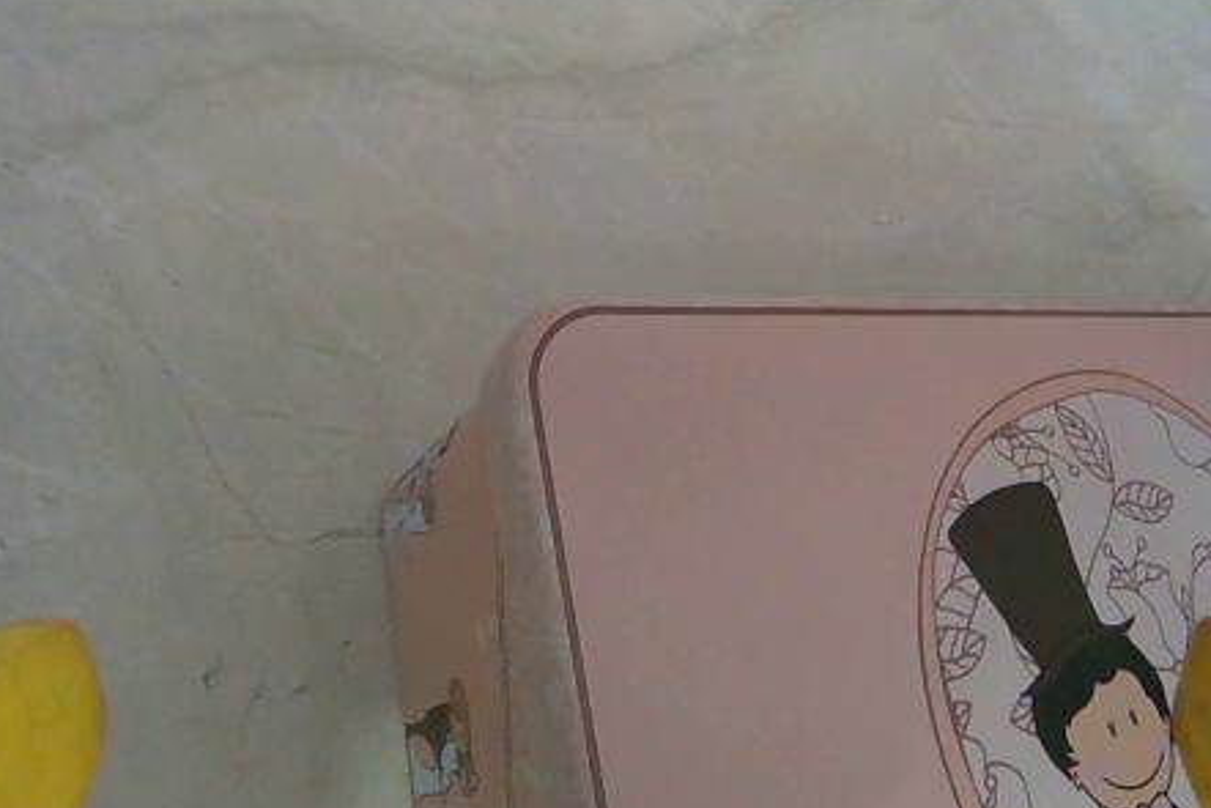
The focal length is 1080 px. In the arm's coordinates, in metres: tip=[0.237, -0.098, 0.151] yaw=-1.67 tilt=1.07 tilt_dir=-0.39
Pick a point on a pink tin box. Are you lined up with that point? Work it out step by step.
Pink tin box: at (798, 612)
Going straight down, the gripper lands at: (300, 806)
Error right in the picture ≈ 0.053 m
Error up in the picture ≈ 0.022 m
Picture right, in the arm's axes = (cos(yaw), sin(yaw)) = (cos(-1.67), sin(-1.67)) = (-0.099, -0.995)
Picture up, in the arm's axes = (-sin(yaw), cos(yaw)) = (0.995, -0.099)
Move = error right × picture right + error up × picture up = 0.053 × (-0.099, -0.995) + 0.022 × (0.995, -0.099) = (0.017, -0.055) m
New position = tip + move = (0.237, -0.098) + (0.017, -0.055) = (0.254, -0.153) m
Distance to move = √(0.017² + (-0.055)²) = 0.058 m
Lined up (within 0.02 m)? 0.058 ≥ 0.02, so no
